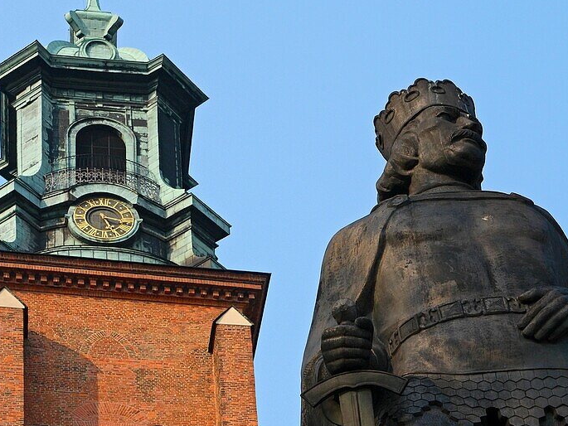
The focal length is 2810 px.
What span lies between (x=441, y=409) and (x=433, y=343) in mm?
406

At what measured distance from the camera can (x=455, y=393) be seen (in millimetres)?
11820

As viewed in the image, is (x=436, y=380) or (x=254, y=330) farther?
(x=254, y=330)

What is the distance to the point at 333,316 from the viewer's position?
476 inches

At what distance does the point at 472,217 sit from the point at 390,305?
583 millimetres

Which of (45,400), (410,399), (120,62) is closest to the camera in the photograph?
(410,399)

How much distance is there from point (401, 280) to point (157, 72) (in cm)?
6537

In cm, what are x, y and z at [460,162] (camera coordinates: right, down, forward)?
(83, -24, 1322)

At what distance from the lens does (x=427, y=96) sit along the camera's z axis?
13.6m

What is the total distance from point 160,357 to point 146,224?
5.81 meters

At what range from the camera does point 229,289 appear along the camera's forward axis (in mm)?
68698

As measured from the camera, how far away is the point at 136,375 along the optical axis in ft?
220

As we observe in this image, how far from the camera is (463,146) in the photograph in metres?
13.2

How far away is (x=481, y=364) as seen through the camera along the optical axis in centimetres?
1191

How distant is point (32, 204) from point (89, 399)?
7.65 metres

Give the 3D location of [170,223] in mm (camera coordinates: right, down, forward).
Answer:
(-2957, 270, 73012)

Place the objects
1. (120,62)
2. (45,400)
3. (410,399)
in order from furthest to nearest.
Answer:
(120,62)
(45,400)
(410,399)

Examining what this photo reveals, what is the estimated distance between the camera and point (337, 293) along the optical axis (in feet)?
42.1

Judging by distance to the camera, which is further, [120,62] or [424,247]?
[120,62]

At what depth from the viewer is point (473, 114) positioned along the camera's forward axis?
1354cm

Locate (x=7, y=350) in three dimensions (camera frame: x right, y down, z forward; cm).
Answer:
(-639, 317, 6491)

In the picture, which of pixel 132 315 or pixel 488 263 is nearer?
pixel 488 263

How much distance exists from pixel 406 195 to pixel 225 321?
176 ft
